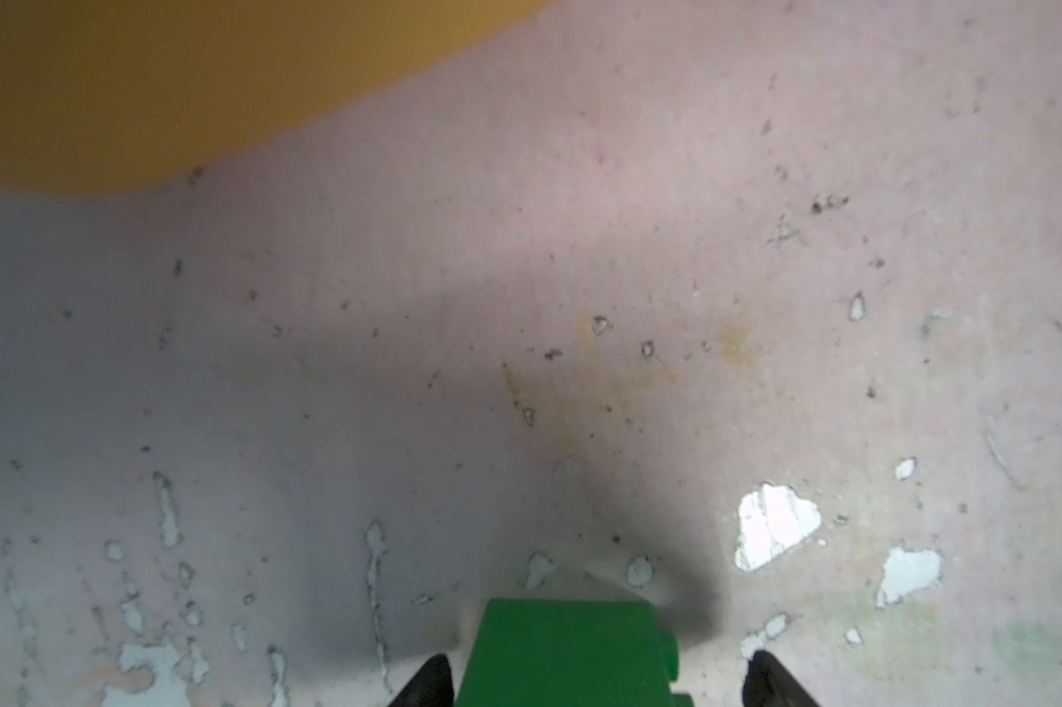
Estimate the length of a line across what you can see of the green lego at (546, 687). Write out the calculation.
True size ~ 3.8 cm
Edges: (460, 687), (669, 687)
Apparent size = 669 - 460 = 209 px
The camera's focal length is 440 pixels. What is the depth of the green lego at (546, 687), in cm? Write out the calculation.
Distance from the camera = focal length * true size / apparent size = 440 * 3.8 / 209 = 8.0 cm
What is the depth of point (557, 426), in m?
0.095
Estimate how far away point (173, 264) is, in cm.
8.6
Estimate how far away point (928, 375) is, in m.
0.094
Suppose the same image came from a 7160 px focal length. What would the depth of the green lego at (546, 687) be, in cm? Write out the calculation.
Distance from the camera = focal length * true size / apparent size = 7160 * 3.8 / 209 = 130.2 cm
